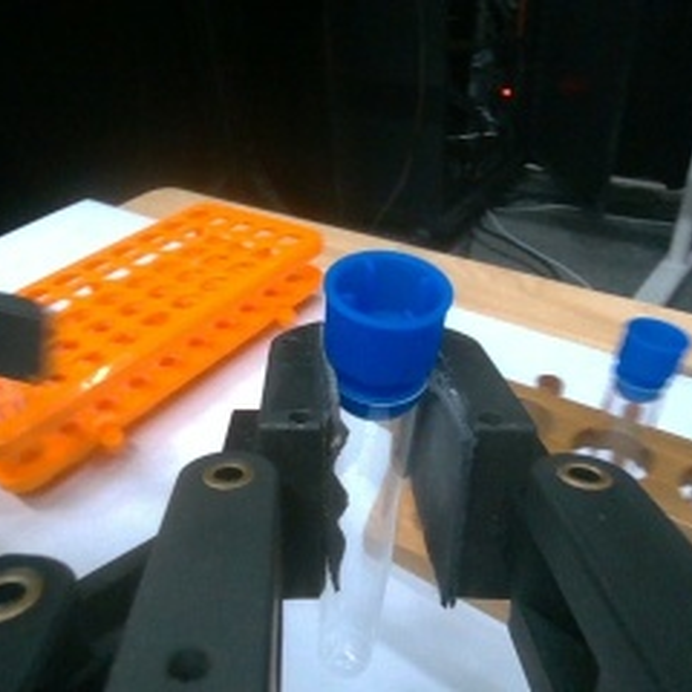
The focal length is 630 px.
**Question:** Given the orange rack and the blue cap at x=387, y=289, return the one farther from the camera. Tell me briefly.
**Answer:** Farther: the orange rack

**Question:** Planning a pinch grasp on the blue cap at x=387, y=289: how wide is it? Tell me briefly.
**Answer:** Roughly 0.6 inches.

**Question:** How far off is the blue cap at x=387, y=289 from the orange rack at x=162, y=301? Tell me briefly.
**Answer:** Straight line: 11.6 inches.

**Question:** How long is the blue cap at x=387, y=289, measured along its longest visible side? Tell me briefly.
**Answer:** I make the blue cap at x=387, y=289 about 0.9 inches.

